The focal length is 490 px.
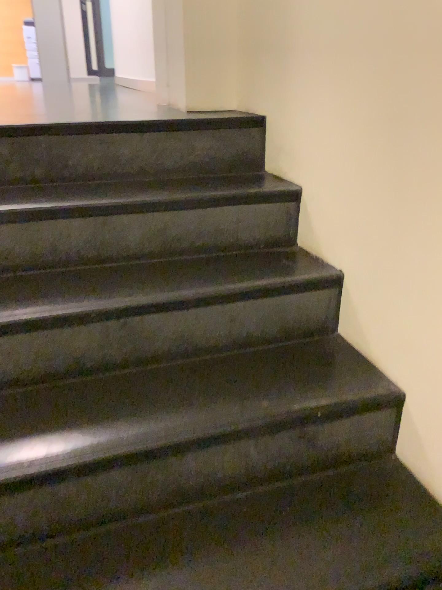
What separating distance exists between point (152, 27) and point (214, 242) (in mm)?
1197

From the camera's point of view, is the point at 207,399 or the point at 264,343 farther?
the point at 264,343

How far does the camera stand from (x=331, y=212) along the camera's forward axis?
1.23 metres

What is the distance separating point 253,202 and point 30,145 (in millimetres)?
647

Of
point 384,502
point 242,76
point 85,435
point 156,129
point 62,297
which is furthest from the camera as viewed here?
point 242,76

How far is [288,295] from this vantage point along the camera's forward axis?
3.93 ft

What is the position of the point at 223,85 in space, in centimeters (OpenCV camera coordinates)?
(1, -73, 175)

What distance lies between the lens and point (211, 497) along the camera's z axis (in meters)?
0.99

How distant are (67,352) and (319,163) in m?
0.77

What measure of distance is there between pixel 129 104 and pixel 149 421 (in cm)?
156

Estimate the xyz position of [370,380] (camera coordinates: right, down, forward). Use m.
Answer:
(0.34, 0.20, 1.09)

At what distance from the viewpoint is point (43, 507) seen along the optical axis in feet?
2.90

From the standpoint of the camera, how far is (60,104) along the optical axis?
2.29m

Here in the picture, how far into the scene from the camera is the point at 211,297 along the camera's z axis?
1.15 meters

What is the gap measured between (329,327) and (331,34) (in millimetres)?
698

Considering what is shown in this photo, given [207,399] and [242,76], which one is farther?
[242,76]

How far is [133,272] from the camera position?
1.28 metres

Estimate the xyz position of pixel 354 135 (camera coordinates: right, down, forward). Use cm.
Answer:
(30, -34, 109)

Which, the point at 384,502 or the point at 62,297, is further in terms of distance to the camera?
the point at 62,297

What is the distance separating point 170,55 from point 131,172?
839 mm

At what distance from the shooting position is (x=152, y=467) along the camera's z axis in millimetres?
928

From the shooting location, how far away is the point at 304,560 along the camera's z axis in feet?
2.89

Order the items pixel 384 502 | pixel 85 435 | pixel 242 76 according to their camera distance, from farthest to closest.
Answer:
pixel 242 76 > pixel 384 502 > pixel 85 435
